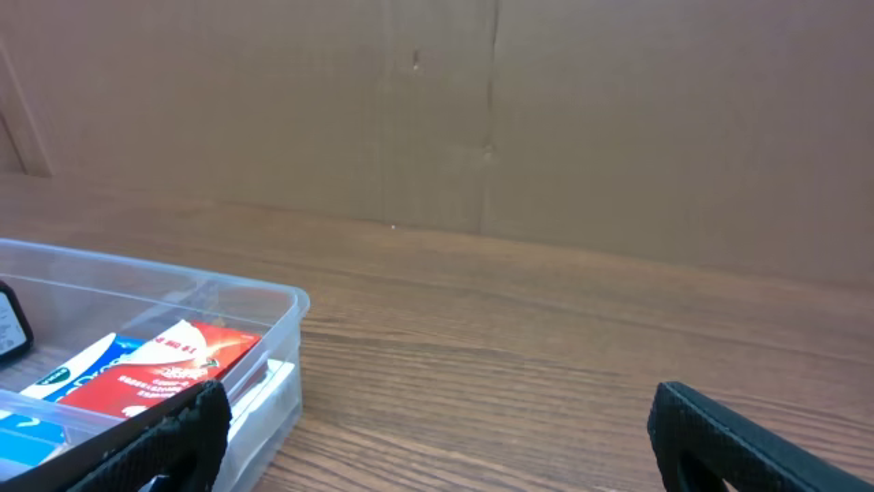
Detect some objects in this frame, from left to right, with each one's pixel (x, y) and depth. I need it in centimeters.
blue and white packet: [25, 442]; 26.2 cm
clear plastic bin: [70, 299]; 37.5 cm
red packet: [186, 354]; 27.5 cm

